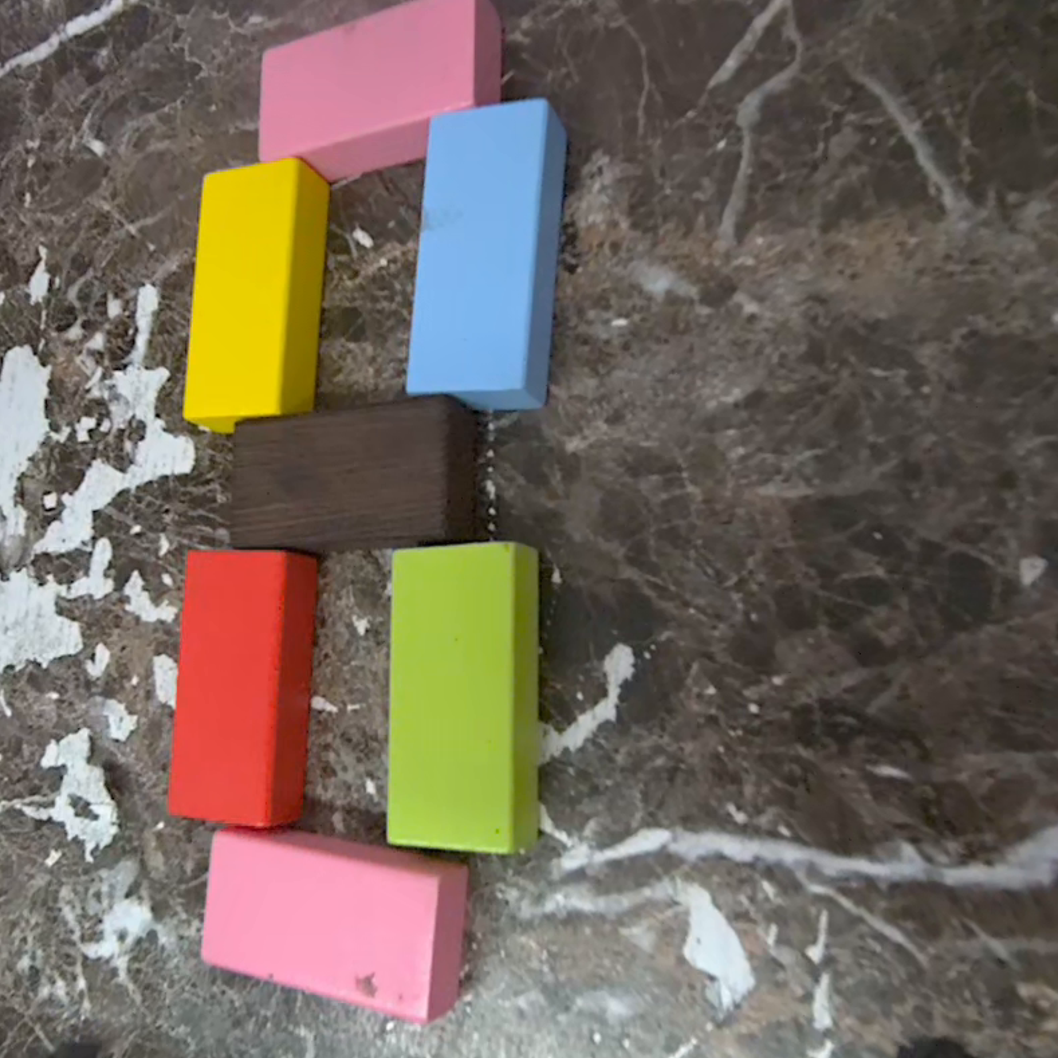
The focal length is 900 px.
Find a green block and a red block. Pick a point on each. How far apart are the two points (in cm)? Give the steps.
Green block: pixel (460, 750), depth ≈ 18.9 cm
Red block: pixel (246, 616), depth ≈ 21.5 cm
Gap across the image ≈ 5.8 cm
Depth gap = 21.5 − 18.9 = 2.6 cm
Distance = √(gap across the image² + depth gap²) = √(5.8² + 2.6²) = 6.4 cm
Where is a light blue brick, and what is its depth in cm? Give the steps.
Pixel: (487, 191)
Edges: (474, 407), (501, 105)
Span in the image = √((501 − 474)² + (407 − 105)²) = 303 px
Real span ≈ 6.2 cm
Depth = focal length × real span / span in the image = 900 × 6.2 / 303 = 18.4 cm
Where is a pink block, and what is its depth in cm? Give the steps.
Pixel: (353, 90)
Edges: (260, 132), (500, 52)
Span in the image = √((500 − 260)² + (132 − 52)²) = 253 px
Real span ≈ 6.3 cm
Depth = focal length × real span / span in the image = 900 × 6.3 / 253 = 22.4 cm
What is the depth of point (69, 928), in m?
0.25
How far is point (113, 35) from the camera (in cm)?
27.3
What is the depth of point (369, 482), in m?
0.20
